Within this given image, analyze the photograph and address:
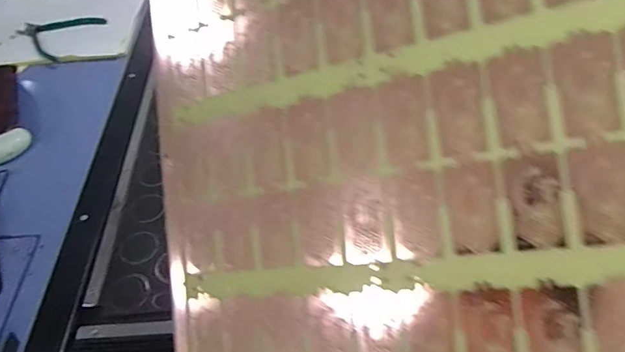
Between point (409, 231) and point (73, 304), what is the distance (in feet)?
1.254

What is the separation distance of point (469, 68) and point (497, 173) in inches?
1.99

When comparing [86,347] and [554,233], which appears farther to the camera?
[86,347]

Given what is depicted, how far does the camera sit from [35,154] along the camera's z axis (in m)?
0.651

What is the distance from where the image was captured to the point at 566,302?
0.209 m

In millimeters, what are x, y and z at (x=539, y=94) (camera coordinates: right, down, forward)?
(100, -36, 218)

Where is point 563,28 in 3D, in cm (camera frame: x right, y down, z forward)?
(10.8, -6.4, 21.5)

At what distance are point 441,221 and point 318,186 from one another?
6.7 centimetres

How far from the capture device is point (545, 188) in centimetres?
21.4

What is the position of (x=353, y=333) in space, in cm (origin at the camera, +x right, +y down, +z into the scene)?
(2.1, 7.9, 24.5)

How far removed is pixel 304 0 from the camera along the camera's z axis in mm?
268

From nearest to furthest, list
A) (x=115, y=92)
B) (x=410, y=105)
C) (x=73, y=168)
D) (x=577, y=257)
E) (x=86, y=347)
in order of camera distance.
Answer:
(x=577, y=257) < (x=410, y=105) < (x=86, y=347) < (x=73, y=168) < (x=115, y=92)

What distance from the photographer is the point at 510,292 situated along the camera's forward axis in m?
0.219

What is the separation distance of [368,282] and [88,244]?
0.394m

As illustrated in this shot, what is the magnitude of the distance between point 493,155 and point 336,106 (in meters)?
0.083

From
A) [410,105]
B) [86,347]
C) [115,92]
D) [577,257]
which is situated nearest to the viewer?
[577,257]

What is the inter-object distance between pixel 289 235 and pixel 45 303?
1.119ft

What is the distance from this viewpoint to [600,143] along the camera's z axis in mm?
206

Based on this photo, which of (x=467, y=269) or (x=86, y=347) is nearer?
(x=467, y=269)

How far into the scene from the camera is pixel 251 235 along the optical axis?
0.279m

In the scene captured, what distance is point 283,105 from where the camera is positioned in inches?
10.95

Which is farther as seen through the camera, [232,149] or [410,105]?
[232,149]

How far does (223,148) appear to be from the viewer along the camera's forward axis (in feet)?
0.953
